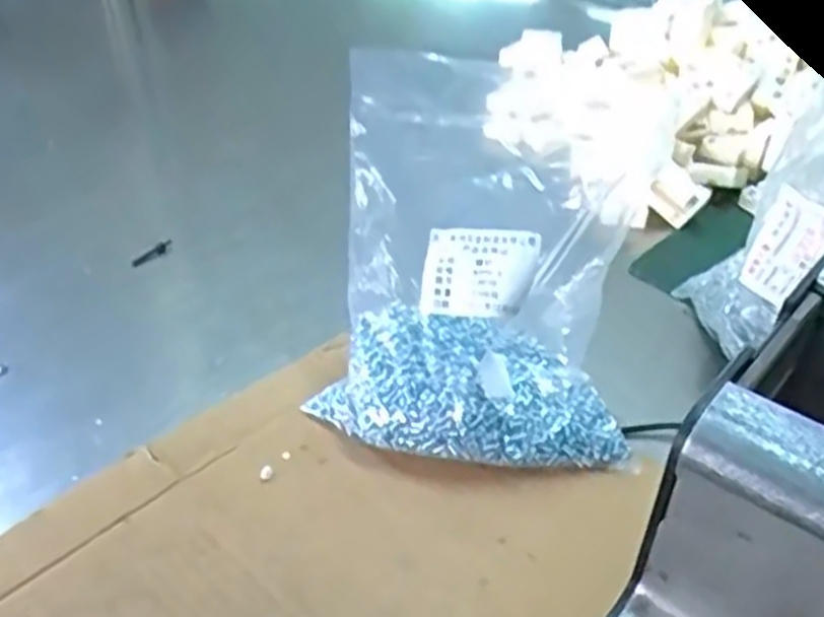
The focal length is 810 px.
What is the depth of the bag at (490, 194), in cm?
37.8
